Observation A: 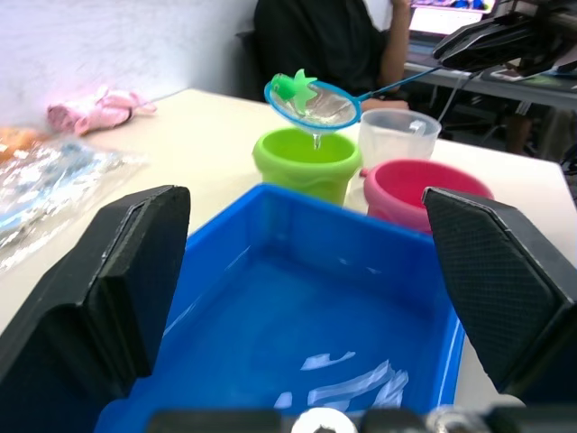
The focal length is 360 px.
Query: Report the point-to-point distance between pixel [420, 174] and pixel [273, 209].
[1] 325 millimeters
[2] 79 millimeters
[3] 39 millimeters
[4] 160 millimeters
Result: [4] 160 millimeters
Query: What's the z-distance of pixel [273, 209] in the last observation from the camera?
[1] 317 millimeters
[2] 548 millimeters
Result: [1] 317 millimeters
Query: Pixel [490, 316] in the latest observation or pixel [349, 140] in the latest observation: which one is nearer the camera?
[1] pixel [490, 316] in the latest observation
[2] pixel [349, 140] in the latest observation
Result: [1] pixel [490, 316] in the latest observation
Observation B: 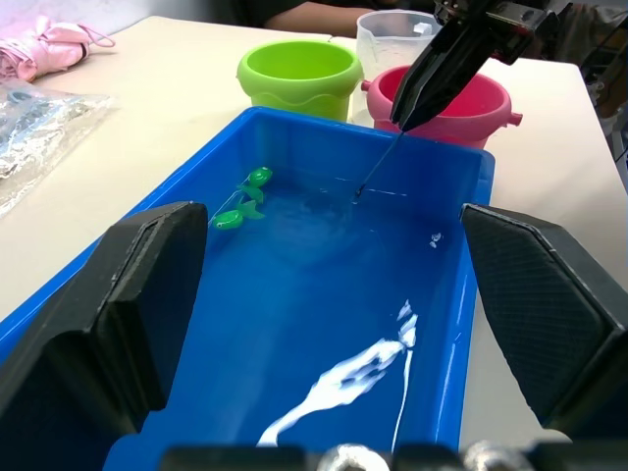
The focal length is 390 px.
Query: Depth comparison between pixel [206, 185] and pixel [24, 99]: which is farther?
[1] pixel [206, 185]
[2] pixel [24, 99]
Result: [2] pixel [24, 99]
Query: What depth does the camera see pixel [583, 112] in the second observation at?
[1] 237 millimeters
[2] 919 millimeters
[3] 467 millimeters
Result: [3] 467 millimeters
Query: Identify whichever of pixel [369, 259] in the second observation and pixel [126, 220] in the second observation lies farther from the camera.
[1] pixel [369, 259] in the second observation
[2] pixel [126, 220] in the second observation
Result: [1] pixel [369, 259] in the second observation
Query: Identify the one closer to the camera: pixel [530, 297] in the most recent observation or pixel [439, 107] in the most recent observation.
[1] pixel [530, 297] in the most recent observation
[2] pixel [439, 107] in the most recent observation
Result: [1] pixel [530, 297] in the most recent observation
